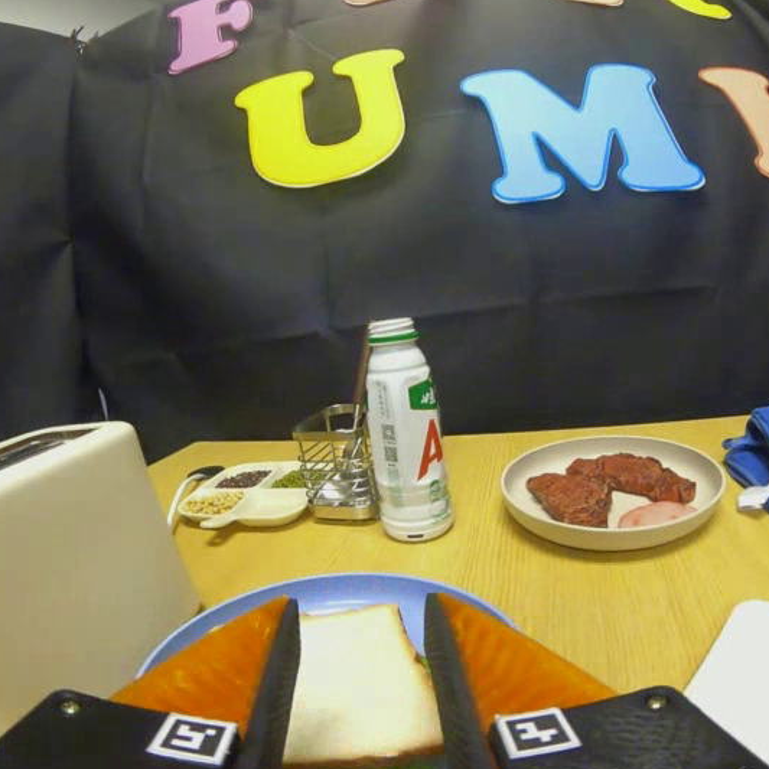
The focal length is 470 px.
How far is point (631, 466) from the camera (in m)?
0.375
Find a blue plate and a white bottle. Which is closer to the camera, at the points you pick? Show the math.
Blue plate: at (329, 593), depth ≈ 27.0 cm
White bottle: at (400, 387), depth ≈ 35.0 cm
Depths: 27.0 < 35.0
Closer to the camera: blue plate
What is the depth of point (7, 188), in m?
0.617
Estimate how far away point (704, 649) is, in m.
0.164
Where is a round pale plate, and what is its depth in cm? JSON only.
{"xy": [547, 459], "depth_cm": 45.2}
